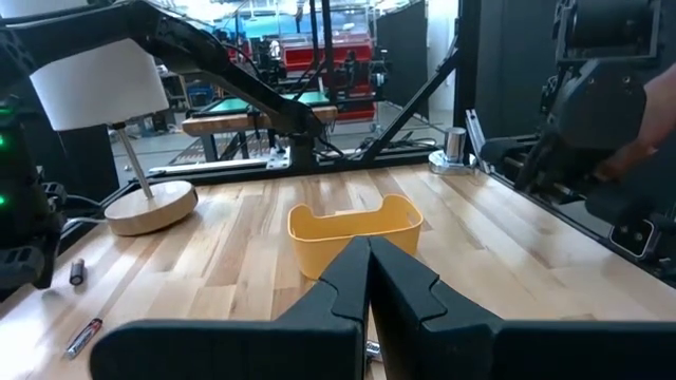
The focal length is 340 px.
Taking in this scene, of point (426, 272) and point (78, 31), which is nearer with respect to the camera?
point (426, 272)

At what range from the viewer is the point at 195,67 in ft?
1.557

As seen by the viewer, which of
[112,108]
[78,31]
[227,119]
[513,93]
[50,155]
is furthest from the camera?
[50,155]

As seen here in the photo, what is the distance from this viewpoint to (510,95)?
2009mm

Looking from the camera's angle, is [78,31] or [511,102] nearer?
[78,31]

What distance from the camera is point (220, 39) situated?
514mm

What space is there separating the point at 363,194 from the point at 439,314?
56.5 cm

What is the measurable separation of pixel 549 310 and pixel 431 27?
378.3 centimetres

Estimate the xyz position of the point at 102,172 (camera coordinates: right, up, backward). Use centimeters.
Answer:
(-194.5, 16.4, -277.0)

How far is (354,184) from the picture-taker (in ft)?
2.207

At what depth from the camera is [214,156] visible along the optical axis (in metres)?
1.757

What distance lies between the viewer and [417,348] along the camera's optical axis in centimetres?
6.3

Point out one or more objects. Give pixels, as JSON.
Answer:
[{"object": "yellow tray", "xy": [353, 231]}]

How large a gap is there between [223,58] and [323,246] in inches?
12.67

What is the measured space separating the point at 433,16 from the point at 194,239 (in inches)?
146.52

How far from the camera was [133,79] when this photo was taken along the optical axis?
0.481 metres

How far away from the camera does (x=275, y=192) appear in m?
0.666

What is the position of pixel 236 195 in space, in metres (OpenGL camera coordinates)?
(-0.203, -0.006, -0.662)
